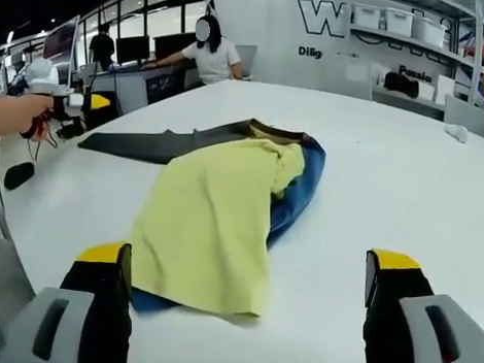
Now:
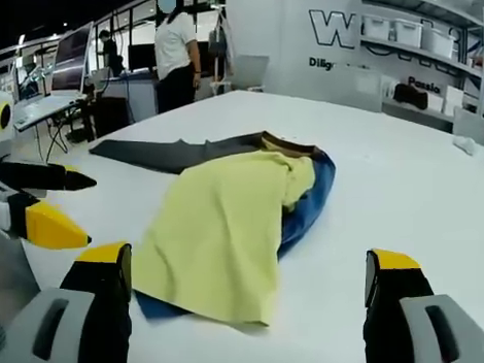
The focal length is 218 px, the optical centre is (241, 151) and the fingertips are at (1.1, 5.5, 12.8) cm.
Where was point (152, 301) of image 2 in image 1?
[142, 294]
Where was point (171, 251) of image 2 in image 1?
[159, 241]
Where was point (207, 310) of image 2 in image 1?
[196, 302]
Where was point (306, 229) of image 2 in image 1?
[296, 216]
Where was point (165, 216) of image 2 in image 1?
[152, 206]
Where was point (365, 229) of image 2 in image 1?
[356, 216]
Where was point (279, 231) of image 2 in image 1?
[268, 219]
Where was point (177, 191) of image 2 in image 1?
[165, 181]
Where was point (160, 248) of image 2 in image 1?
[147, 239]
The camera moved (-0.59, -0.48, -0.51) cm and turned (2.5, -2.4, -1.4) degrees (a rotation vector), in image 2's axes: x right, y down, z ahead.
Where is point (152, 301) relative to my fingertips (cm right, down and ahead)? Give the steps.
Same point in image 1: (142, 294)
Lens distortion: too large to triangulate
Estimated depth ≈ 17.0 cm
Right of the camera ≈ -9.0 cm
Down from the camera ≈ 15.3 cm
Offset = (right, down, depth) − fingertips = (-9.0, 15.3, 17.0) − (1.1, 5.5, 12.8) = (-10.1, 9.8, 4.2) cm
Would closing now pinch that exact spot? no
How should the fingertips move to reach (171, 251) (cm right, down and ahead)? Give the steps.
Same point in image 1: (159, 241)
Lens distortion: too large to triangulate
Estimated depth ≈ 22.4 cm
Right of the camera ≈ -8.1 cm
Down from the camera ≈ 11.5 cm
Offset = (right, down, depth) − fingertips = (-8.1, 11.5, 22.4) − (1.1, 5.5, 12.8) = (-9.2, 6.0, 9.6) cm
Would closing now pinch that exact spot? no
